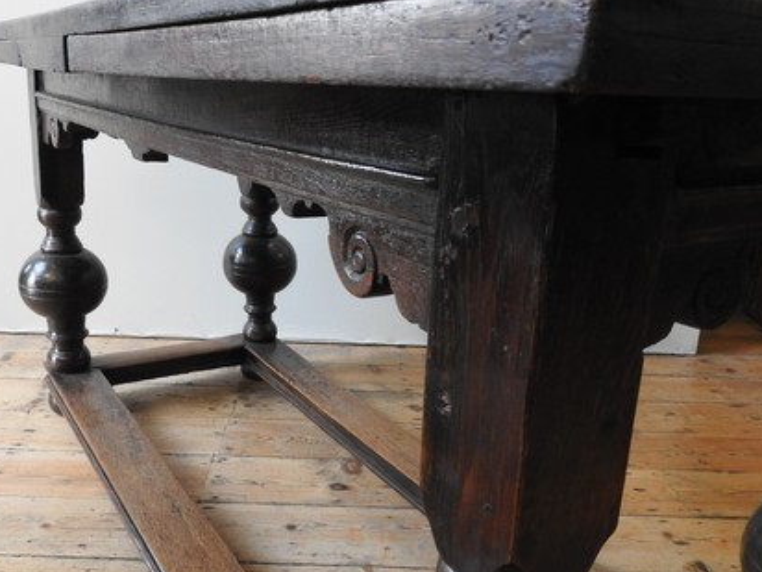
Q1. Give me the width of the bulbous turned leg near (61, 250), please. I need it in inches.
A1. 5.4 inches.

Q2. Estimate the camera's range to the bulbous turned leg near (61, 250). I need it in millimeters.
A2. 2726 millimeters.

